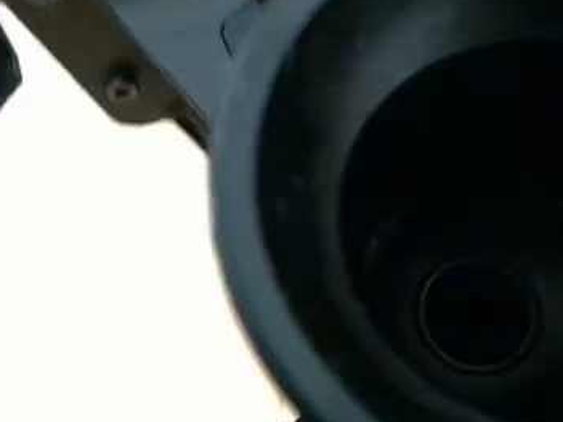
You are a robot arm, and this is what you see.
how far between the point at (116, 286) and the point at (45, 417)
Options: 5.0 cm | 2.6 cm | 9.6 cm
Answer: 9.6 cm
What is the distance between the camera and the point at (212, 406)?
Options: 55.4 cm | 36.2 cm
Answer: 36.2 cm
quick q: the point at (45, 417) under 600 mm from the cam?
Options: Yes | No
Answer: Yes
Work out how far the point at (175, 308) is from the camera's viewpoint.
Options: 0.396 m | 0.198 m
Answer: 0.396 m
